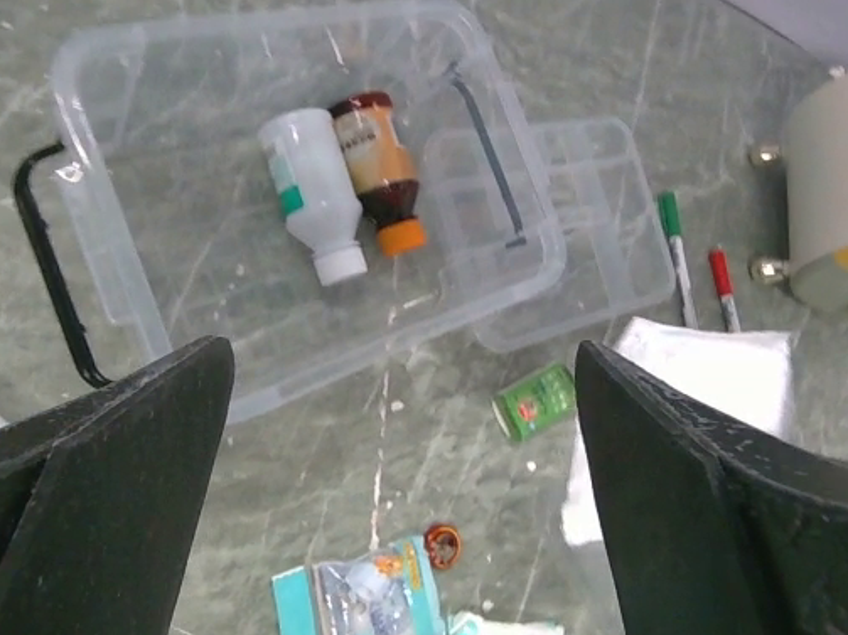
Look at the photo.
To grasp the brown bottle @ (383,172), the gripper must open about 4 centimetres.
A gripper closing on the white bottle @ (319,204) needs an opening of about 4 centimetres.
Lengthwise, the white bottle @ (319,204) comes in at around 10 centimetres.
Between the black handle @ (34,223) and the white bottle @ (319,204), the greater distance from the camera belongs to the white bottle.
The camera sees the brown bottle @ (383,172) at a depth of 40 centimetres.
